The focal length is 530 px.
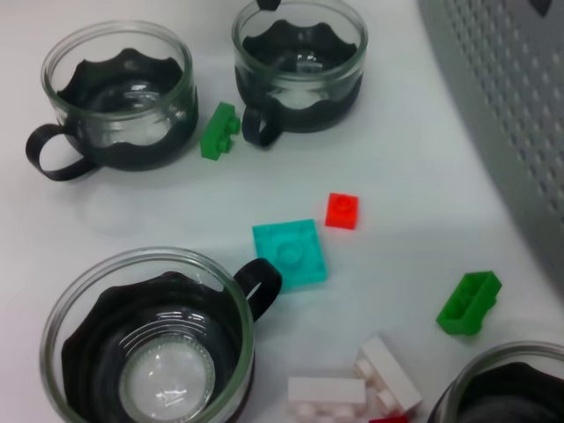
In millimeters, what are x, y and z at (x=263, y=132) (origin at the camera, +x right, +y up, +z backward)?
(-13, 46, -300)

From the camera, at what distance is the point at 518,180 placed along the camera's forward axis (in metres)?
0.27

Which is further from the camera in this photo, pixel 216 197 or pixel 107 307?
pixel 216 197

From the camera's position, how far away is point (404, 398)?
0.22 m

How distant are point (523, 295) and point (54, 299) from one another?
0.736 ft

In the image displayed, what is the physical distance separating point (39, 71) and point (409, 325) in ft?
0.92

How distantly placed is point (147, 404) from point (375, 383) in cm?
9.6

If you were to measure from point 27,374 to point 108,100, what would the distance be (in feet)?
0.52

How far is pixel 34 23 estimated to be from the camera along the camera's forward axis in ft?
1.25

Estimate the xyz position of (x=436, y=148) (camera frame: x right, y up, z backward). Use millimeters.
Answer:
(89, 39, -319)

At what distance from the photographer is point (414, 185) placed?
0.991 feet

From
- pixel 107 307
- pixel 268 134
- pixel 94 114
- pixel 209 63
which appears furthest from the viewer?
pixel 209 63

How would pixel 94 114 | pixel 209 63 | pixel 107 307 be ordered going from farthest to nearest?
pixel 209 63
pixel 94 114
pixel 107 307

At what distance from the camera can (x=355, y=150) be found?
317 millimetres

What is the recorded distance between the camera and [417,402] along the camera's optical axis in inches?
8.55

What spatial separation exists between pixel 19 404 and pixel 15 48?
250 mm

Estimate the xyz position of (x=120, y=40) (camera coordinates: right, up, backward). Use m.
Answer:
(-0.094, 0.097, -0.302)

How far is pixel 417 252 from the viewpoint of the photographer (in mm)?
276

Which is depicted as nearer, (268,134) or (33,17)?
(268,134)

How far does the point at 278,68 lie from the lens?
0.34 meters

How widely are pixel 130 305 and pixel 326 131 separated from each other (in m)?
0.16

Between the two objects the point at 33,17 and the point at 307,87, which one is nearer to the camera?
the point at 307,87

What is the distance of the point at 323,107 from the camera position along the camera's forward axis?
0.30 meters
